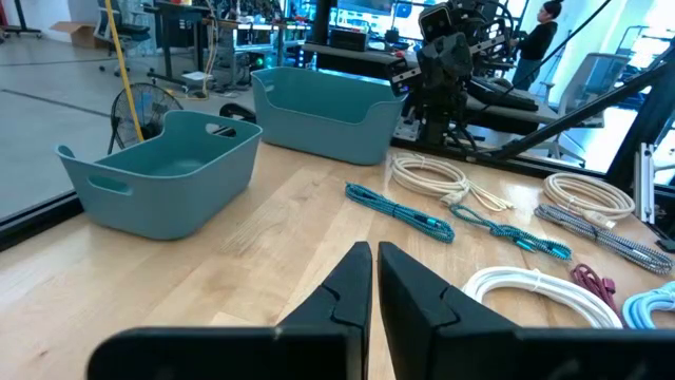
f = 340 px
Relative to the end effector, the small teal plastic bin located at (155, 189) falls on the left.
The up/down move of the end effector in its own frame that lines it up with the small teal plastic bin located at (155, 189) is 1.8 inches down.
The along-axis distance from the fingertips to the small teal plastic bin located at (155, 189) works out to 7.6 inches.
